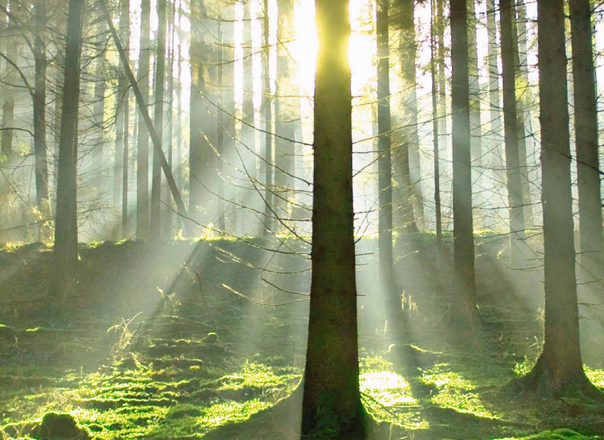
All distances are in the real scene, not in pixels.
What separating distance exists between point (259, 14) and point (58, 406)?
13746 mm

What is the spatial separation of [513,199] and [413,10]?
5.35m

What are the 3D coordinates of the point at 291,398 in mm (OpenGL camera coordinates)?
(-93, -1714, -5319)

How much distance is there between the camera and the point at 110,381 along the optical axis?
791cm

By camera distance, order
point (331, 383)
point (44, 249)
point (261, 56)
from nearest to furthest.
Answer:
point (331, 383)
point (44, 249)
point (261, 56)

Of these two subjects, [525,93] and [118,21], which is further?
[118,21]

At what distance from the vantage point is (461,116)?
10.1m

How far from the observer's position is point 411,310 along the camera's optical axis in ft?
41.2

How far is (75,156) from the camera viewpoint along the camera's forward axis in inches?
462

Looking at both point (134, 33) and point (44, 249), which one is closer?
point (44, 249)

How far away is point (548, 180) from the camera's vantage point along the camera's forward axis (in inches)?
257

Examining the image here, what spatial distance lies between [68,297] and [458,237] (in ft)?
26.7

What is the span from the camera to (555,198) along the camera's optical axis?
6.44 m

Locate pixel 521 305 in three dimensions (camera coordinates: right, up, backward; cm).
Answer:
(526, -205, -1277)

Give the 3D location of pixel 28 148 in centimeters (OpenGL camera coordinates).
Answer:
(-1004, 267, -2033)

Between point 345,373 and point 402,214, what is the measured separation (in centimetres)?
1379

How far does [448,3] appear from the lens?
11.2m

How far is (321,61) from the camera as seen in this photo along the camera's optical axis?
510 centimetres

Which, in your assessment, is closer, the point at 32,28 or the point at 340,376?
the point at 340,376

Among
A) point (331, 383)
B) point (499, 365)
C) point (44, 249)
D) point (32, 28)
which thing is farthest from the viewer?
point (44, 249)

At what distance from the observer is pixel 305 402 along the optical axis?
16.5ft

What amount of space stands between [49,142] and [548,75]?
75.2 feet

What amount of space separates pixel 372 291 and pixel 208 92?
8418 millimetres
